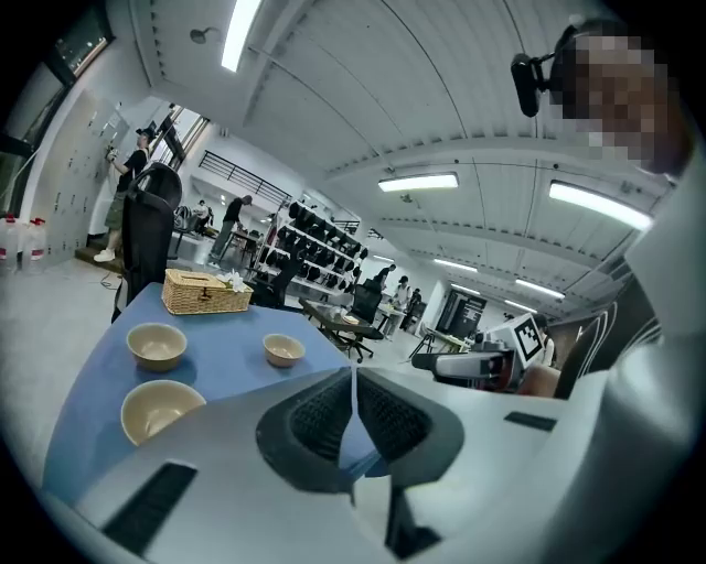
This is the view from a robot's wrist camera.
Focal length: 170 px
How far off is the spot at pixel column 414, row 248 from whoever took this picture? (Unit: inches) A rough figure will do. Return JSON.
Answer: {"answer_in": 191}
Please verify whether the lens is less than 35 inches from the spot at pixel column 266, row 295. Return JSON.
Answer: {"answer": false}
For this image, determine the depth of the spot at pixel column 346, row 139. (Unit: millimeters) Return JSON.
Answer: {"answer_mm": 1990}
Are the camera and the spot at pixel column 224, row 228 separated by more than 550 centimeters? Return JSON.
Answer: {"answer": false}
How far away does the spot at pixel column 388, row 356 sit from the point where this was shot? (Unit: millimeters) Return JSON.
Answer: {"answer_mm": 2817}
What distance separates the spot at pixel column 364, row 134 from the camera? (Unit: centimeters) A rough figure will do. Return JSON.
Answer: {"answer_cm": 181}
